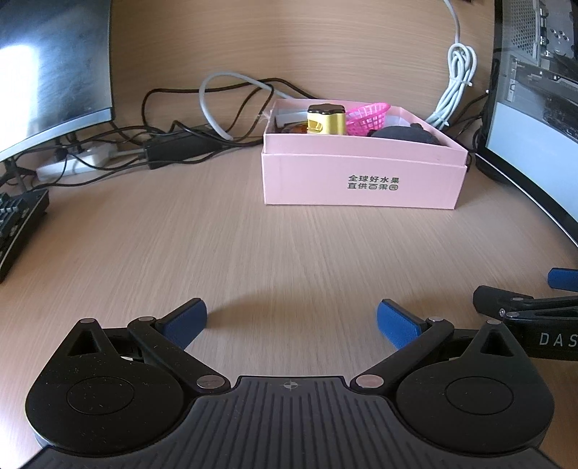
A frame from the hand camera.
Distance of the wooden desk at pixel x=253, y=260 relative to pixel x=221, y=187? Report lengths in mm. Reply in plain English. Straight-line distance, pixel x=221, y=187 to the wooden desk at pixel x=253, y=260: 124 mm.
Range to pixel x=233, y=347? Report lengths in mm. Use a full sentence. The estimated depth of pixel x=233, y=347 from the camera is 142 mm.
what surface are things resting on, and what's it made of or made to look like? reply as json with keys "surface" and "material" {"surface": "desk", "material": "light wood or wood-look"}
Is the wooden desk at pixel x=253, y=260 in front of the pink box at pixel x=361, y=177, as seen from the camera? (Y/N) Y
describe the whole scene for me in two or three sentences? a black gripper with blue fingertips reaches over a light wood-grain desk that's mostly clear in the middle. toward the back there's a pink box with a few things in it, including something gold and something bright pink. a monitor and part of a keyboard are on the left, some computer gear is on the right, and cables run along the back.
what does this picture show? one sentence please a view from a robot gripper over a wood-grain desk with a pink box of odds and ends at the back, surrounded by computer equipment and cables.
